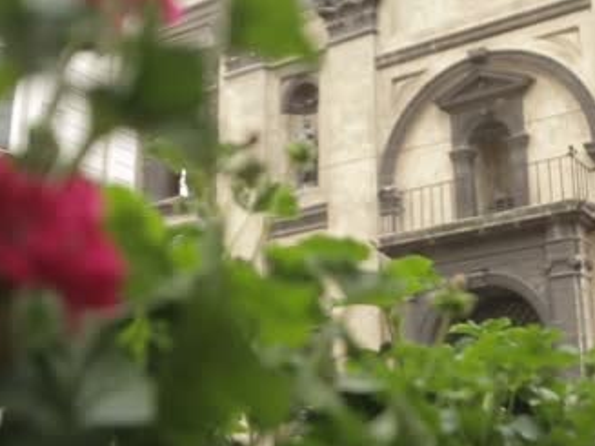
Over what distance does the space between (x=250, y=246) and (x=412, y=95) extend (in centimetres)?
273

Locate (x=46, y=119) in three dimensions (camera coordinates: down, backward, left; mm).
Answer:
(-67, -585, 162)

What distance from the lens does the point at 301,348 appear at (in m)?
0.81

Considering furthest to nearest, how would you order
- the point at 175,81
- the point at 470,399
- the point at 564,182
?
the point at 564,182 > the point at 470,399 > the point at 175,81

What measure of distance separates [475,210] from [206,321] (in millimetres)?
9819

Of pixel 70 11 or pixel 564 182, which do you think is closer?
pixel 70 11

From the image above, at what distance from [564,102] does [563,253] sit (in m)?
1.88

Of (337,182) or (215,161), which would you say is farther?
(337,182)

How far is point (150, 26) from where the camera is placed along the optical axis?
1.77 feet

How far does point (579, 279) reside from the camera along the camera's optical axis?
8971 millimetres

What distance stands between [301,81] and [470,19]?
257cm

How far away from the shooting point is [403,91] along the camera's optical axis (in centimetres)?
1112

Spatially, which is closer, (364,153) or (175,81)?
(175,81)

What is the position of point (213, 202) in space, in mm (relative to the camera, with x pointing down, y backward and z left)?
(-22, -962, 89)

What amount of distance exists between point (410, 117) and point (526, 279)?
2.69m

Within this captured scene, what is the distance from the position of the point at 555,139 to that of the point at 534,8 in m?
1.59

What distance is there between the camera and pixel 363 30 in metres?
11.4

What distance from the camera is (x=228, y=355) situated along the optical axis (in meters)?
0.59

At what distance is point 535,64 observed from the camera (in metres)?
10.1

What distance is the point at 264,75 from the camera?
12.3m

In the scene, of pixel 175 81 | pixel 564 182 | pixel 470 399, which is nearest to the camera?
pixel 175 81

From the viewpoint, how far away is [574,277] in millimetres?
8943

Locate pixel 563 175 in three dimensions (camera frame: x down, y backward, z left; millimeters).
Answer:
(-516, -9605, -2906)
